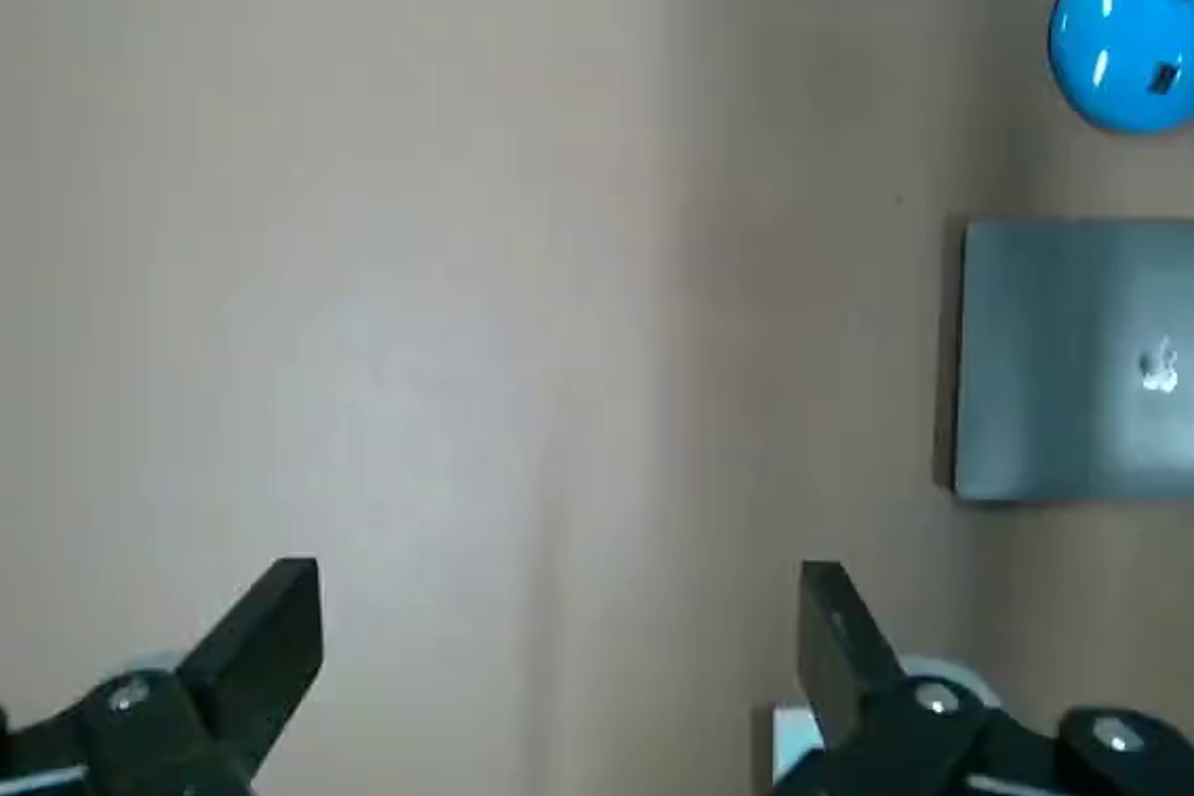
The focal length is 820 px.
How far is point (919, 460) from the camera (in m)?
0.628
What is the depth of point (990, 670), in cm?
63.9
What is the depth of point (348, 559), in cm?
61.4
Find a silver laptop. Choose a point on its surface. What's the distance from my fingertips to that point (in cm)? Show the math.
Where the fingertips would meet: pixel (564, 573), depth ≈ 15.6 cm
Silver laptop: pixel (1117, 337), depth ≈ 61.4 cm
Forward = object depth - fingertip depth = 61.4 - 15.6 = 45.8 cm
Right of the fingertips ≈ 39.4 cm
Down from the fingertips ≈ -2.8 cm
Straight-line distance = √(forward² + right² + down²) = √(45.8² + 39.4² + (-2.8)²) = 60.5 cm
